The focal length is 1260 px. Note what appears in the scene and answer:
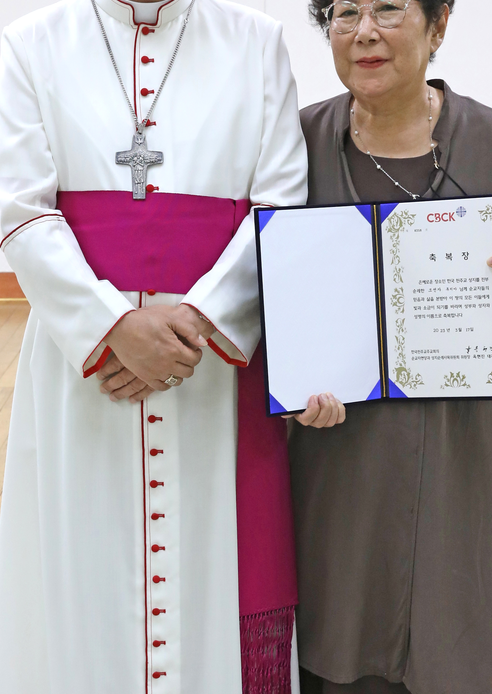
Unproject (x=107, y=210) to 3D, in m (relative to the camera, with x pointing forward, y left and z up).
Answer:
(1.95, 0.21, 0.21)

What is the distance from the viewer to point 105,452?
77.5 inches

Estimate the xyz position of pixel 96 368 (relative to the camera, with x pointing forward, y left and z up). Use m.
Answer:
(1.90, 0.23, -0.03)

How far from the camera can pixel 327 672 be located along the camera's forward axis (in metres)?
2.06

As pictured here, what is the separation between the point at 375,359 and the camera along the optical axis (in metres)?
1.90

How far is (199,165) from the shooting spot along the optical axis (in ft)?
6.43

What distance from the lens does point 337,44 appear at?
1.89 m

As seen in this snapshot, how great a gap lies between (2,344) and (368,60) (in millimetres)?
3063

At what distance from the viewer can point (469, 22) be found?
545 centimetres

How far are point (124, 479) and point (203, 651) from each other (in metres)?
0.31

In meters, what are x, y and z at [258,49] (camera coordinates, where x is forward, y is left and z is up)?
(2.02, -0.02, 0.48)

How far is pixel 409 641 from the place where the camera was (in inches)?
79.2

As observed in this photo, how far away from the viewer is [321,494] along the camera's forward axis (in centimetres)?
204

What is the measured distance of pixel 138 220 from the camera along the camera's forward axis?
6.38 ft

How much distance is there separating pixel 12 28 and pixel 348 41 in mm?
531

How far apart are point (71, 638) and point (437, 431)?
2.17ft

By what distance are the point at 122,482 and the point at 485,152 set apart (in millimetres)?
765

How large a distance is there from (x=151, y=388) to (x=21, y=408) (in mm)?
253
